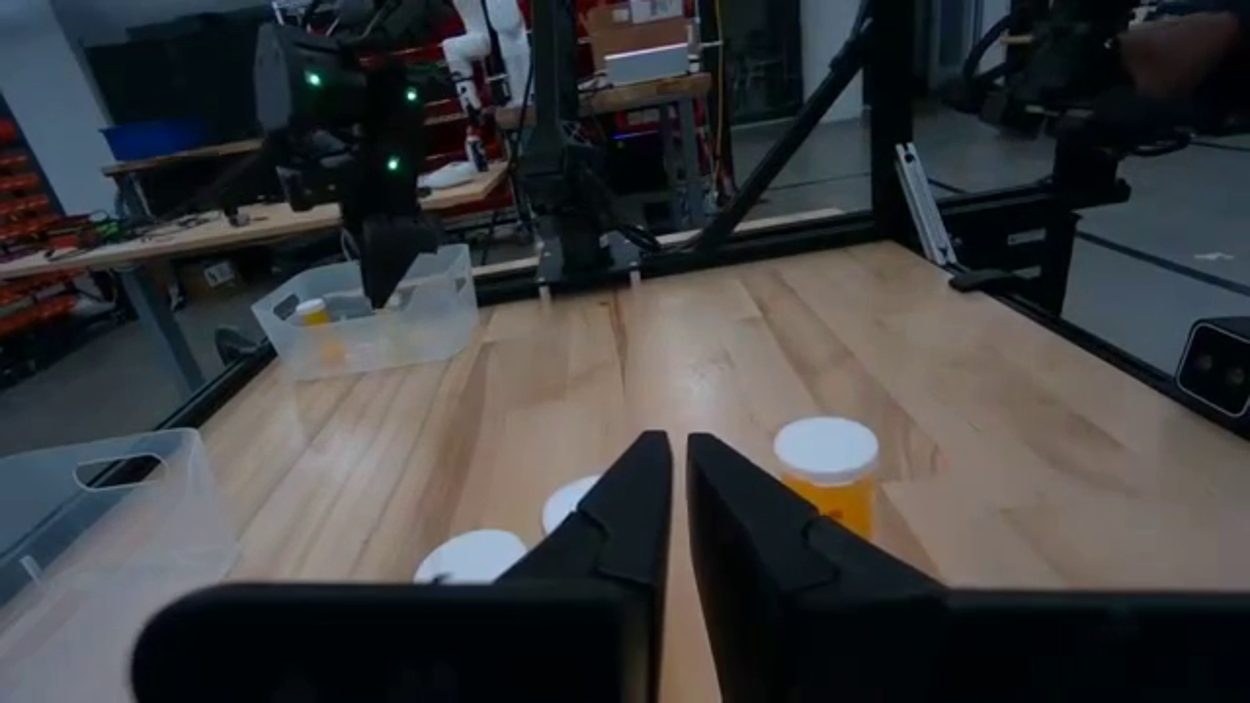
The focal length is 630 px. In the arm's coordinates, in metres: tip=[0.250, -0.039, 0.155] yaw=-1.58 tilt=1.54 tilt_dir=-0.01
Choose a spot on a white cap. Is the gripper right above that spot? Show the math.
White cap: at (827, 448)
Spot straight below the gripper: below the picture
Error right in the picture ≈ 0.067 m
Error up in the picture ≈ 0.157 m
Picture right, in the arm's axes = (cos(yaw), sin(yaw)) = (cos(-1.58), sin(-1.58)) = (-0.009, -1.000)
Picture up, in the arm's axes = (-sin(yaw), cos(yaw)) = (1.000, -0.009)
Move = error right * picture right + error up * picture up = 0.067 * (-0.009, -1.000) + 0.157 * (1.000, -0.009) = (0.156, -0.068) m
New position = tip + move = (0.250, -0.039) + (0.156, -0.068) = (0.406, -0.107) m
Distance to move = sqrt(0.156^2 + (-0.068)^2) = 0.170 m
Lined up (within 0.02 m)? 0.170 >= 0.02, so no
